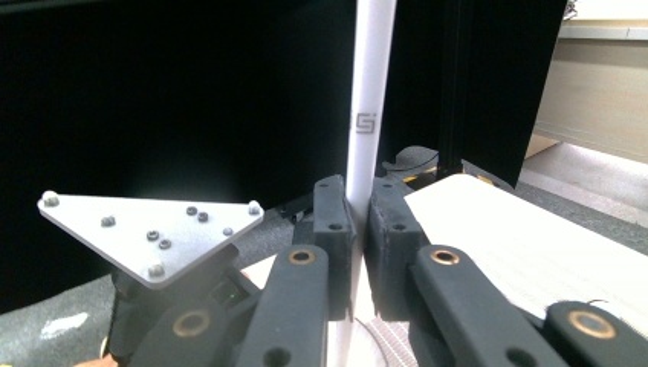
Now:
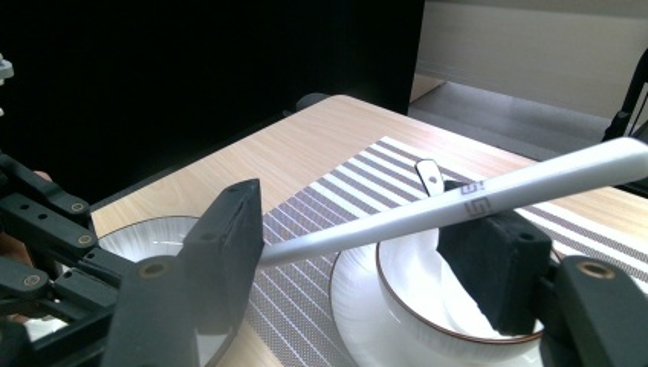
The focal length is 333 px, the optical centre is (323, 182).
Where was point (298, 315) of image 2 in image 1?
out of view
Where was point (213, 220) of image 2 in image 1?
on the gripper
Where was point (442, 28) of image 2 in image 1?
[566, 88]
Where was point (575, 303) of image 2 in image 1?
on the gripper
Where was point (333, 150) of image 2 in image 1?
[462, 240]
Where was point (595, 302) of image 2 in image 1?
on the gripper
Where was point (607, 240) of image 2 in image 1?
out of view
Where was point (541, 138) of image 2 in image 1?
out of view
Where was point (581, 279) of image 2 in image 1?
on the gripper
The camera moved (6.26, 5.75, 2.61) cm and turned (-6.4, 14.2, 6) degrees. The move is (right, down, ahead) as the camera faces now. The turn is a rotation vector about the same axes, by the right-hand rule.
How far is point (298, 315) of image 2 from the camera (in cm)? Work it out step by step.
In image 1: out of view, so can't triangulate
Depth ≈ 27.5 cm
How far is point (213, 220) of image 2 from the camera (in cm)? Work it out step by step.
In image 1: it moves with the camera, so can't triangulate
Depth ≈ 7.7 cm
